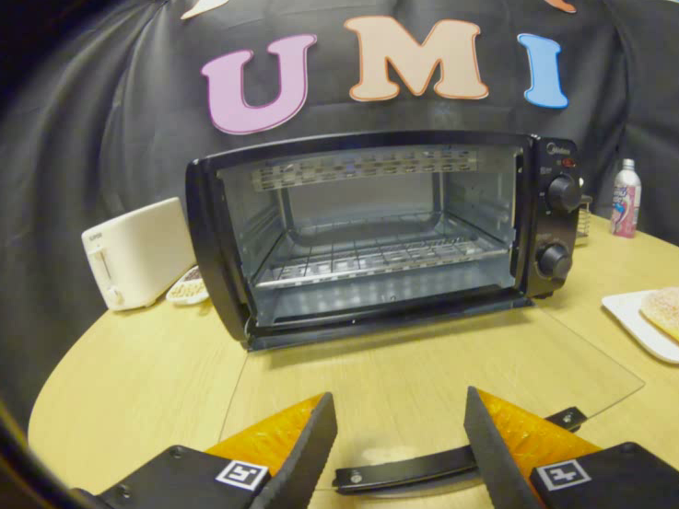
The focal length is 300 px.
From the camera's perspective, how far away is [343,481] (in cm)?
11.6

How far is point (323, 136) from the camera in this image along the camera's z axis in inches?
8.10

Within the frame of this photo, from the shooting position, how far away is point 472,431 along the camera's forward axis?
10.4cm

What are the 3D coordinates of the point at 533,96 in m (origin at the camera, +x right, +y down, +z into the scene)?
(0.481, -0.522, 0.585)

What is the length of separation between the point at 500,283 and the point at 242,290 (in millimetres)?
252

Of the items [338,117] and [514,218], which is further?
[338,117]

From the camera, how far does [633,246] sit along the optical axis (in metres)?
0.396

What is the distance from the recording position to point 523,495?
4.1 cm

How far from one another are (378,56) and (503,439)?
0.799 m

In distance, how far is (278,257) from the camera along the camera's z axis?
1.168ft

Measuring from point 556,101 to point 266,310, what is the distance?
91.8cm

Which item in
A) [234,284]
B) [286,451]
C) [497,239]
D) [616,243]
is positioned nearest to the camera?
[286,451]

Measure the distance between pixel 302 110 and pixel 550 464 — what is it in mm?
762

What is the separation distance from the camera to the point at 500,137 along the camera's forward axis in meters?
0.207

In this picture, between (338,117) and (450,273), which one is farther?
(338,117)

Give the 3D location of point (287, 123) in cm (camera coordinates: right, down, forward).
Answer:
(-13.9, -35.3, 65.0)

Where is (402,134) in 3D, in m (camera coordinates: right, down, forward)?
(0.041, -0.103, 0.204)

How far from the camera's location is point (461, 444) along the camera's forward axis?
0.143 m

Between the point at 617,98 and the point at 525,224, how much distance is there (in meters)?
0.984

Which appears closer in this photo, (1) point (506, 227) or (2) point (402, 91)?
(1) point (506, 227)

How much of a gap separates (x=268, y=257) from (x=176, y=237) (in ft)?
1.057

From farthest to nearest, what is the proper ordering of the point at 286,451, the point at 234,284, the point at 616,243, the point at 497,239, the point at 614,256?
the point at 616,243 > the point at 614,256 > the point at 497,239 > the point at 234,284 > the point at 286,451

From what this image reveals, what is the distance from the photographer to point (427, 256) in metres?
0.301
